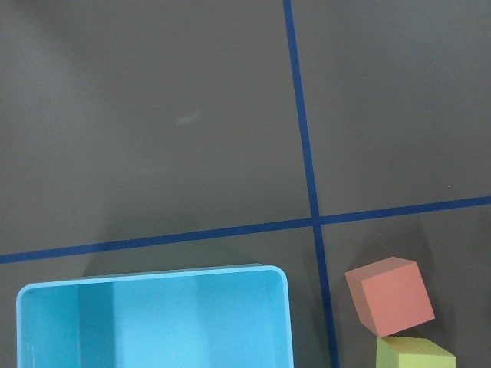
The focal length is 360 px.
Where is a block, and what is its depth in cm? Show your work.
Position in the image: (387, 289)
Opposite edges: (378, 262), (401, 329)
Size in pixels = √((401 - 378)² + (329 - 262)²) = 71 px
Physical size ≈ 7.5 cm
Depth = focal length · physical size / size in pixels = 360 · 7.5 / 71 = 38.0 cm
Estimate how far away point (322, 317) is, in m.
0.420
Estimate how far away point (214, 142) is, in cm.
43.6
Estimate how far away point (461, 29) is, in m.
0.460
